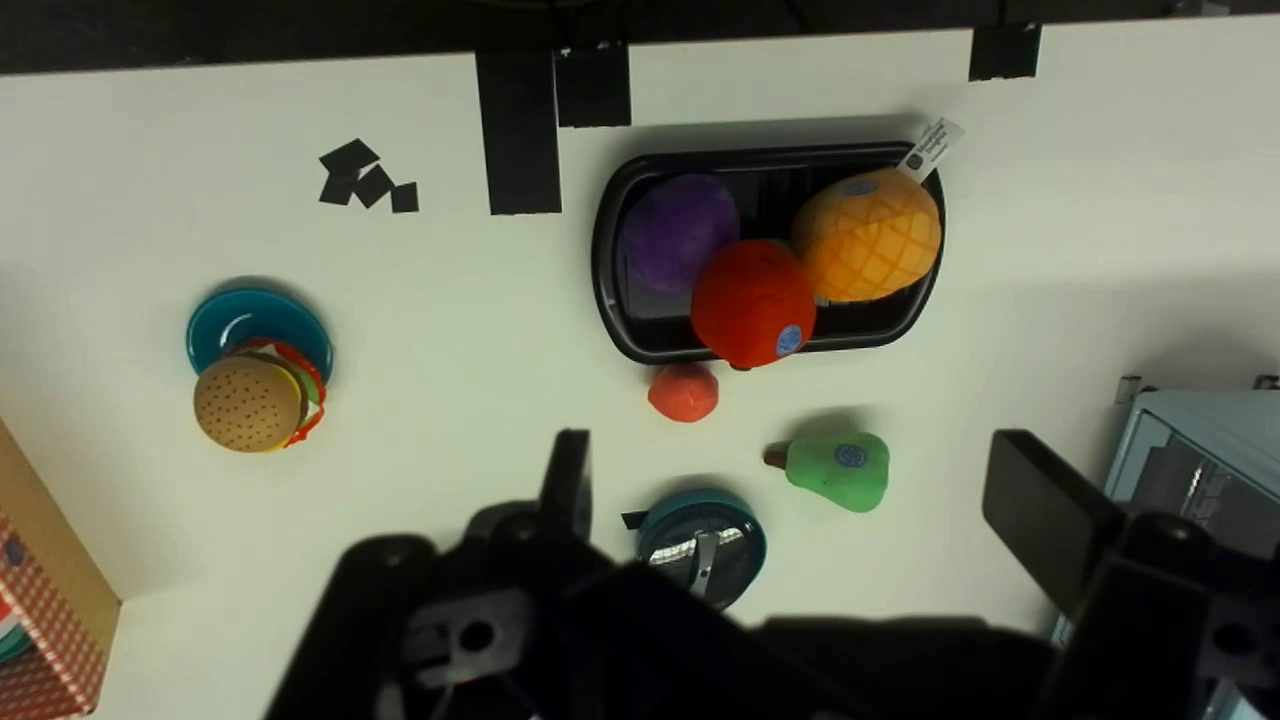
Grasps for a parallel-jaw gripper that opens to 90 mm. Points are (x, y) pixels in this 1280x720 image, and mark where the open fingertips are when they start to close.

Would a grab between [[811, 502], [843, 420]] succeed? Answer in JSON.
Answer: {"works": true}

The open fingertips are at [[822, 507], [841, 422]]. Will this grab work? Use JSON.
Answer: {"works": true}

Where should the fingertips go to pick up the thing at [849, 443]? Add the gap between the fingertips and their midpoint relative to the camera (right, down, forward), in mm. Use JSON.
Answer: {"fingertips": [[824, 502], [849, 425]], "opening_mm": 76, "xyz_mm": [161, 86, 607]}

